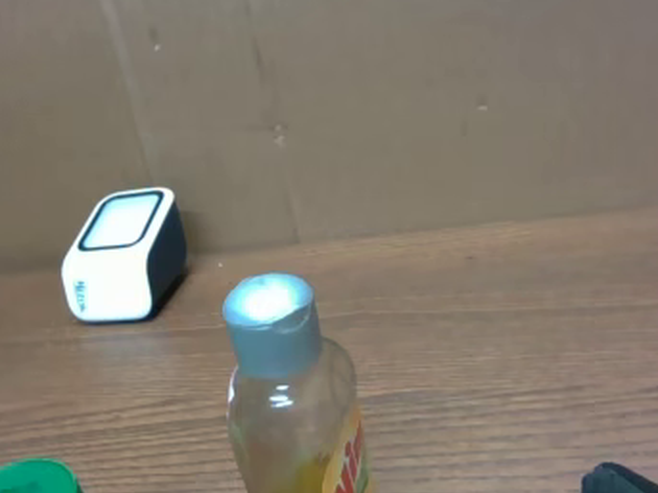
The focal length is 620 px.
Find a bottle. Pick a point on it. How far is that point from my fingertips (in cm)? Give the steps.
Where the fingertips would meet: pixel (280, 491), depth ≈ 9.5 cm
Bottle: pixel (294, 411), depth ≈ 21.0 cm
Forward = object depth - fingertip depth = 21.0 - 9.5 = 11.5 cm
Right of the fingertips ≈ 0.4 cm
Down from the fingertips ≈ 1.5 cm
Distance = √(forward² + right² + down²) = √(11.5² + 0.4² + 1.5²) = 11.6 cm
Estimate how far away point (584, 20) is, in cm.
51.4
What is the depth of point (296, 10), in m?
0.562
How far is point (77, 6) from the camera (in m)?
0.606
